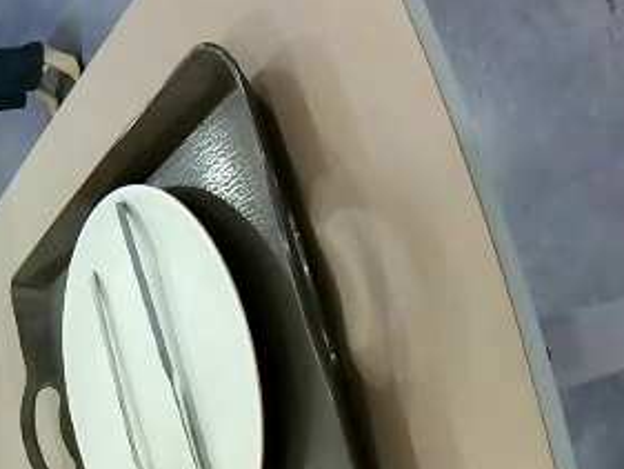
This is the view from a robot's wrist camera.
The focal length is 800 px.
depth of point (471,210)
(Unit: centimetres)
33.1
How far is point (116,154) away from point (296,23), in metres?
0.166
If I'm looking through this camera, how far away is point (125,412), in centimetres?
53.6
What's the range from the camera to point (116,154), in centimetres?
51.0
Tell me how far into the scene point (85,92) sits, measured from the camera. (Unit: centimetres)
60.5
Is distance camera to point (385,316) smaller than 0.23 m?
no
